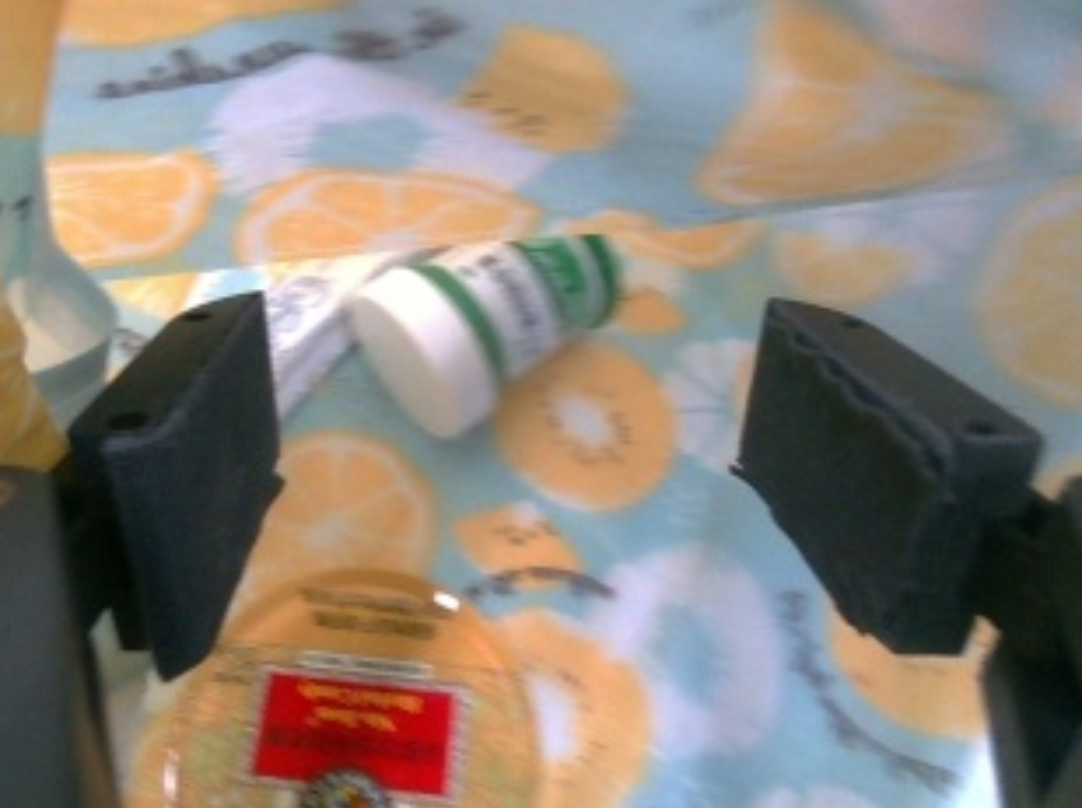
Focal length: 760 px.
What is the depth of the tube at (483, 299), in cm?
17.4
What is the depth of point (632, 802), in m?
0.159
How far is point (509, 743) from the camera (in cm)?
14.3
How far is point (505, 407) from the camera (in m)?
0.197
